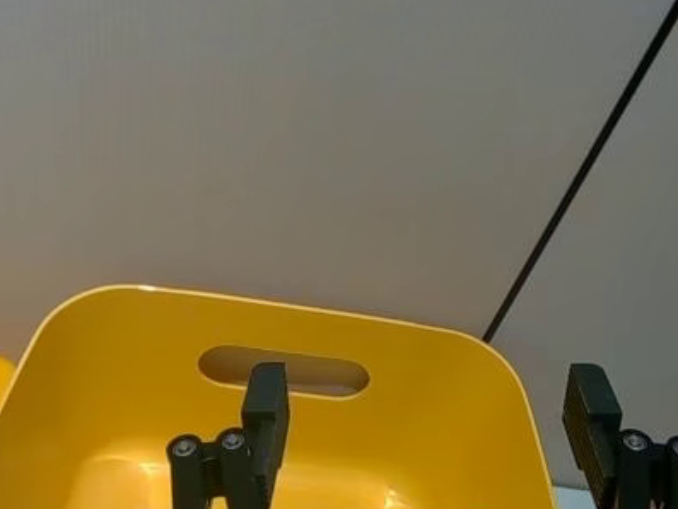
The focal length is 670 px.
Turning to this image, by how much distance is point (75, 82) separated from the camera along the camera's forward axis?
0.230 m

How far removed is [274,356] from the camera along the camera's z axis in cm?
32.2

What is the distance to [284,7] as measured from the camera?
207 millimetres

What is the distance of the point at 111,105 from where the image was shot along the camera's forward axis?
0.235m

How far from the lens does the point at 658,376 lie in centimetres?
31.9

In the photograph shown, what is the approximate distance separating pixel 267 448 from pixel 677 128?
0.576 ft

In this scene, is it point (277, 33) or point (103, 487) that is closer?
point (277, 33)

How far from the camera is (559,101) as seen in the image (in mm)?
222

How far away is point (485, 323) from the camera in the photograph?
303mm

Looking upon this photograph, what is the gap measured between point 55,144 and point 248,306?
0.324 ft

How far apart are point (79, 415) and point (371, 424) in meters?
0.140

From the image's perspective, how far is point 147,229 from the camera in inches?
10.80

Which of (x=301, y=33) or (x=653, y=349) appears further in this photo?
(x=653, y=349)

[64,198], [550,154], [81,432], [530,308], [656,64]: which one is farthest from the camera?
[81,432]

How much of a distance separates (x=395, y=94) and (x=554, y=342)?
0.150 meters

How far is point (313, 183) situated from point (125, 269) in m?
0.095

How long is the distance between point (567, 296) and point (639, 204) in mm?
55

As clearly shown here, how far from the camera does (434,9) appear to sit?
0.667 ft

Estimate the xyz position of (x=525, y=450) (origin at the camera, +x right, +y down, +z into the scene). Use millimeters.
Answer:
(79, 83, 280)

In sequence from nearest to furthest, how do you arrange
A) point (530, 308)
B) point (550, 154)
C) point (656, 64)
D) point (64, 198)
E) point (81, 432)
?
1. point (656, 64)
2. point (550, 154)
3. point (64, 198)
4. point (530, 308)
5. point (81, 432)

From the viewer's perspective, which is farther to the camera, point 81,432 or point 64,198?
point 81,432

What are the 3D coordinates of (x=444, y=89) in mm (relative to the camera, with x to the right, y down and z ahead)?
(36, -55, 222)

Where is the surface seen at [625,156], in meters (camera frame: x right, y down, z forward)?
(0.103, -0.035, 0.234)
